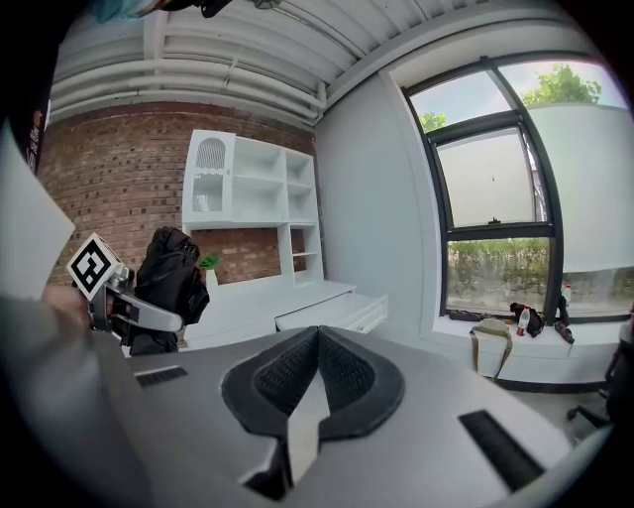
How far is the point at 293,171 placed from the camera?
143.0 cm

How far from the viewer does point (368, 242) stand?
1.283 metres

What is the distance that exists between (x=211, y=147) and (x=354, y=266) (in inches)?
59.89

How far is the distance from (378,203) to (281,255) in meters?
0.932

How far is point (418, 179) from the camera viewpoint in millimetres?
881

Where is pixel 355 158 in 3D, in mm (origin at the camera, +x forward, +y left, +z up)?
(1279, -360, 904)

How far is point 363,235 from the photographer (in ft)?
4.321

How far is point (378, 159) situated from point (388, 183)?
243 millimetres

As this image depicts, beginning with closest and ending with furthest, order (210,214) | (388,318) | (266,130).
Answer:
(210,214)
(388,318)
(266,130)

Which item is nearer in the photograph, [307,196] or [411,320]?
[411,320]

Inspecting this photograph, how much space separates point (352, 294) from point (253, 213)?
1.018 m

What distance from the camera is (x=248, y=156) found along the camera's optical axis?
3.619 feet

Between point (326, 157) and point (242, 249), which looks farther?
point (326, 157)

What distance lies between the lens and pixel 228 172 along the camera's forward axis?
2.736 ft

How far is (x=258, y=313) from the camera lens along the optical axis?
0.715 metres

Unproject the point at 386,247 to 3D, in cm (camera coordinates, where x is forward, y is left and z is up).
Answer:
(114.4, -55.8, 3.8)

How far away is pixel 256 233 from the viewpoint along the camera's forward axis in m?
1.266

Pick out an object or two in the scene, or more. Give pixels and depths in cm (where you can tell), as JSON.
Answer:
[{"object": "drawer", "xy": [337, 312], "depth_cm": 80.1}, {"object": "umbrella", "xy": [169, 278]}]
